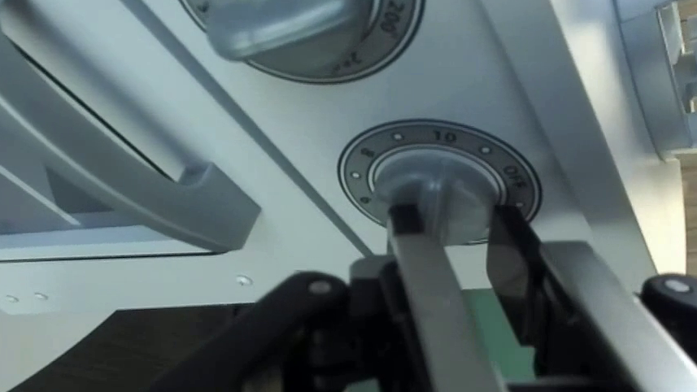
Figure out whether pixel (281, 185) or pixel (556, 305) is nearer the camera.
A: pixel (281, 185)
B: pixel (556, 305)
B: pixel (556, 305)

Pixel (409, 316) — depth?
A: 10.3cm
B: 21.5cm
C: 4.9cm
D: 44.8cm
A: 10.3cm

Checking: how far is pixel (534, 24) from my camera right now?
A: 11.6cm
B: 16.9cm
A: 11.6cm

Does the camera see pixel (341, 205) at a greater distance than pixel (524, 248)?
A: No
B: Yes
B: Yes

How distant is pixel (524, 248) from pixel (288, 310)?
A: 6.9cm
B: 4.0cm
A: 6.9cm

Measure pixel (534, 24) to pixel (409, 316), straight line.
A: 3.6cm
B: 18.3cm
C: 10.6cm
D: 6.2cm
D: 6.2cm

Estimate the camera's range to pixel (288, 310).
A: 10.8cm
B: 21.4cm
A: 10.8cm

